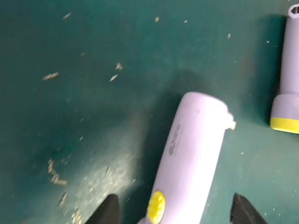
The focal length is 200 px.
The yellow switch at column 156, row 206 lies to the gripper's left.
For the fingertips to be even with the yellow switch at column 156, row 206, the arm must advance 1.7 cm.
